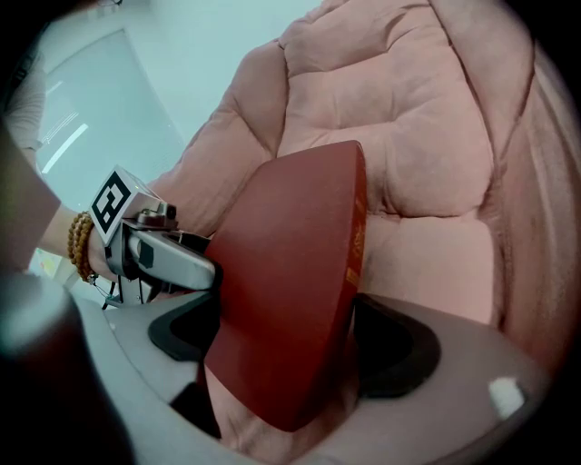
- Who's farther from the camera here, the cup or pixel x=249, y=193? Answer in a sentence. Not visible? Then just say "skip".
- skip
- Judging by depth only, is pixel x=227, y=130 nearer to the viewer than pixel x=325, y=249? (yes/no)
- No.
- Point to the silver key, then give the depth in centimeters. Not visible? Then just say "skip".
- skip
